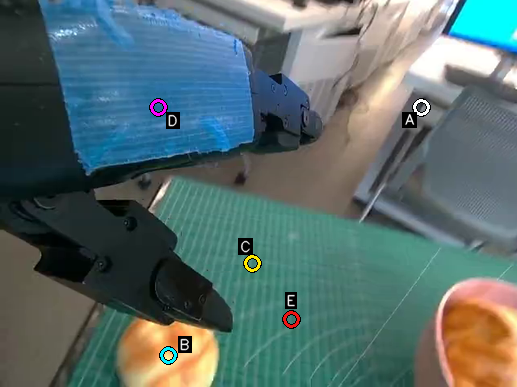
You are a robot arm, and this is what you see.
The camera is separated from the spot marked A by 39.3 inches.
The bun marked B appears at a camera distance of 9.0 inches.
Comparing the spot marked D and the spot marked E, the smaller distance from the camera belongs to the spot marked D.
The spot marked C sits 14.5 inches from the camera.
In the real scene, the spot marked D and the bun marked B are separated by 8.6 inches, point to point.
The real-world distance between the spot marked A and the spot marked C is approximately 35.3 inches.
